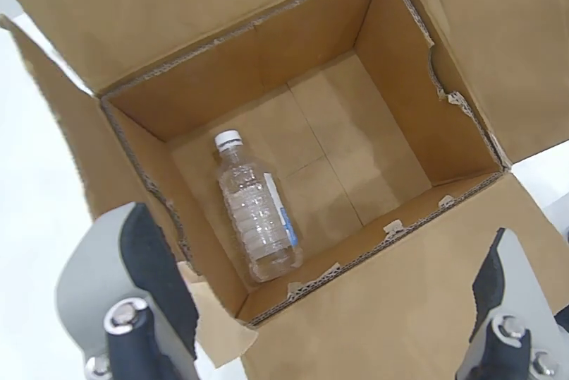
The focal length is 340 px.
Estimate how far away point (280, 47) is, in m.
0.363
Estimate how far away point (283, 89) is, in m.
0.452
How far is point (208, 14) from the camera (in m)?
0.283
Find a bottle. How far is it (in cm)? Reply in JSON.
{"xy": [261, 221], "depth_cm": 39.1}
